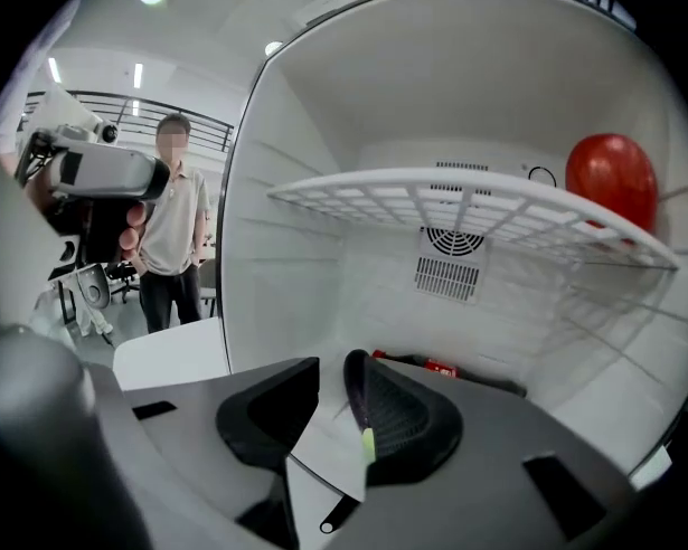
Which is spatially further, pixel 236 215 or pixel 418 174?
pixel 236 215

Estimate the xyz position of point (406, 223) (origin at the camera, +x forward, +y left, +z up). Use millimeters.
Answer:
(224, -88, 73)

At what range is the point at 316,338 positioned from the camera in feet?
0.975

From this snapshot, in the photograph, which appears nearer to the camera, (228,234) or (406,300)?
(228,234)

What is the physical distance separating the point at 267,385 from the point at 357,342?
28.0 centimetres

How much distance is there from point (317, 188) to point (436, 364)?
0.868 feet

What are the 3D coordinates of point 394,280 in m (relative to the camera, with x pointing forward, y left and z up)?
(0.269, -0.082, -0.008)

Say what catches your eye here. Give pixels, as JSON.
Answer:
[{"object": "eggplant", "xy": [356, 396]}]

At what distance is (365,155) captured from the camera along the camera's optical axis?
0.266 meters

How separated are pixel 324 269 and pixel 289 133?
19.8 centimetres

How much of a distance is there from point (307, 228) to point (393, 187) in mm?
146

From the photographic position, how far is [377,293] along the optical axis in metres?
0.288

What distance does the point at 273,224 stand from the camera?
0.177 meters

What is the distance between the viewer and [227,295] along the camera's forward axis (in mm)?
153

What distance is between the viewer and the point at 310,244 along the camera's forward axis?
9.16 inches

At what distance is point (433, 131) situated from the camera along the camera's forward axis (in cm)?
18.5

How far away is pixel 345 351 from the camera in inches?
13.23

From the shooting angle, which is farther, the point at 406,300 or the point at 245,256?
the point at 406,300
